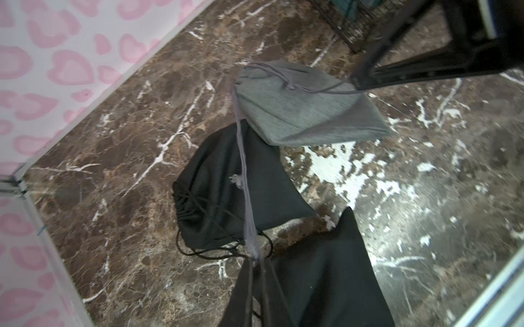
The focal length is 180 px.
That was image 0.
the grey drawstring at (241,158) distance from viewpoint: 0.27 m
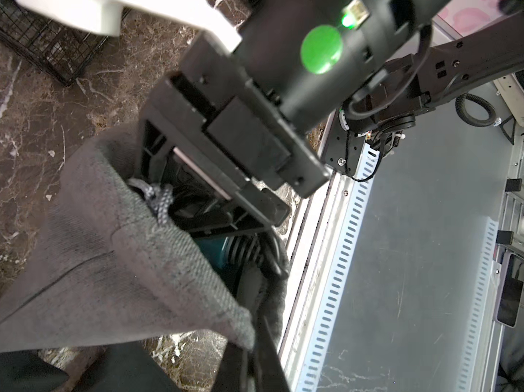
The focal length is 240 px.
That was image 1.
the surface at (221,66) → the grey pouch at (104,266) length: 0.09 m
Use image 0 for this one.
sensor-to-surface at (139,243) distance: 0.34 m
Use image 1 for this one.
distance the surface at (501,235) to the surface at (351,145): 0.46 m
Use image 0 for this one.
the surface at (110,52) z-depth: 0.39 m
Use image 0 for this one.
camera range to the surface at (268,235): 0.31 m
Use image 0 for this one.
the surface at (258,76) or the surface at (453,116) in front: the surface at (258,76)
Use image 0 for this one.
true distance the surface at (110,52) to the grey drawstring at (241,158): 0.38 m
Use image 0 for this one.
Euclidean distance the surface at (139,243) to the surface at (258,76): 0.34 m
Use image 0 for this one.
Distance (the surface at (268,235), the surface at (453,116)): 0.37 m
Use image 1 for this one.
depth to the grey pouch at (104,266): 0.10 m
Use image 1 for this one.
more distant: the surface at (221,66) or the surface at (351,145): the surface at (351,145)
